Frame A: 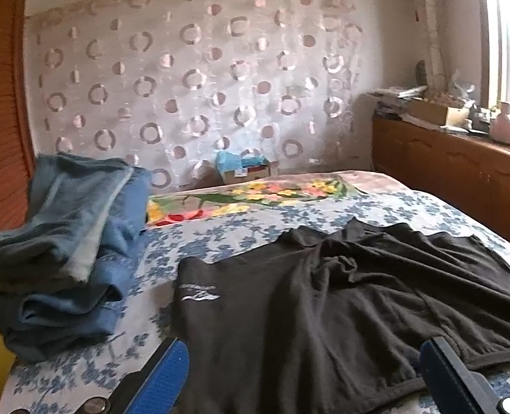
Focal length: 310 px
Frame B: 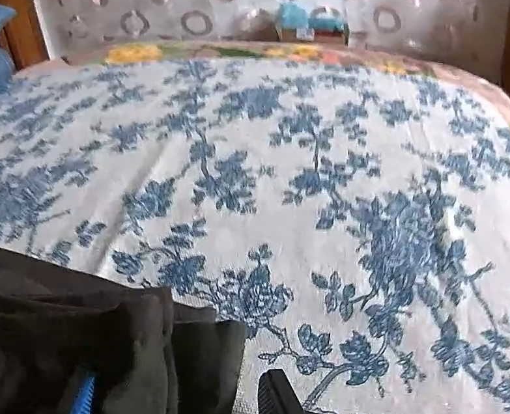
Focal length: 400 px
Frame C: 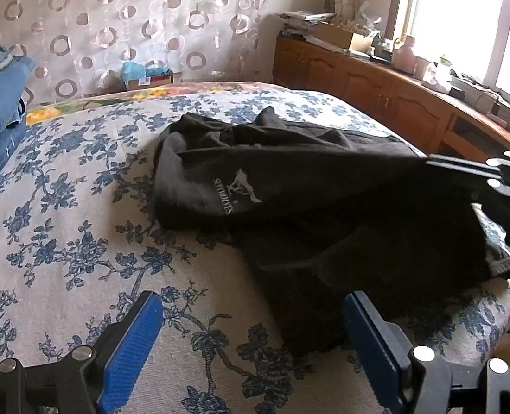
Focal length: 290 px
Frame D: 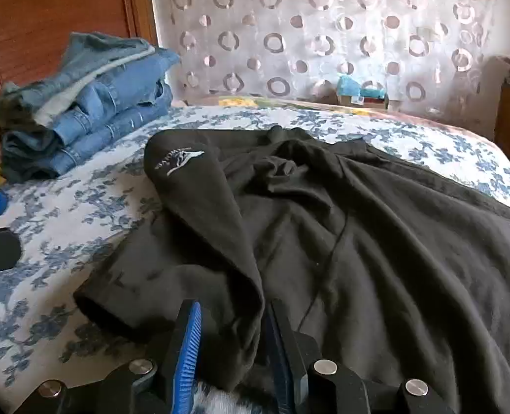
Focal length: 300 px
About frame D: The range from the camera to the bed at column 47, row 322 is 6 inches.
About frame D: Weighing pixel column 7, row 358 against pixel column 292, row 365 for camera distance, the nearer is pixel column 292, row 365.
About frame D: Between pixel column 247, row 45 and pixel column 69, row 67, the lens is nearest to pixel column 69, row 67.
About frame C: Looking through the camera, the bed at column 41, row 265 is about 6 inches away.
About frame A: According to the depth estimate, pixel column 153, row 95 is 72 inches from the camera.
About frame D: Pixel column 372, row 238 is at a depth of 8 inches.
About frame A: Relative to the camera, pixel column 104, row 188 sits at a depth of 12 inches.
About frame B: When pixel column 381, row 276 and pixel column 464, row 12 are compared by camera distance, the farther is pixel column 464, row 12.
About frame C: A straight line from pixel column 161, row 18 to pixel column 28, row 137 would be 67 inches long.
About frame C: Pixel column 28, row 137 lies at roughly 11 inches from the camera.
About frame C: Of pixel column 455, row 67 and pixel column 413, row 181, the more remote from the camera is pixel column 455, row 67.
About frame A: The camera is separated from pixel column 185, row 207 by 49 inches.
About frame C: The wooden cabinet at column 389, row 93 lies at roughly 50 inches from the camera.
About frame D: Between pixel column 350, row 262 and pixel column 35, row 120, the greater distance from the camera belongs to pixel column 35, row 120.
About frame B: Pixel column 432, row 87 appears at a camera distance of 14 inches.
